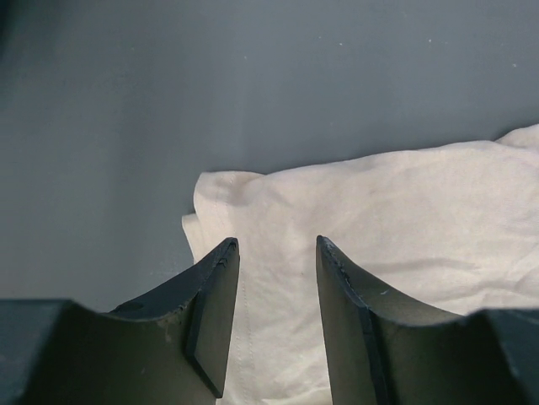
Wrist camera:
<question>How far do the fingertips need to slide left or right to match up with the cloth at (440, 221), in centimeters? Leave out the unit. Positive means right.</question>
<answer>+10</answer>
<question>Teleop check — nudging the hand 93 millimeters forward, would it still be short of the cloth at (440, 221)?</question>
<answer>No</answer>
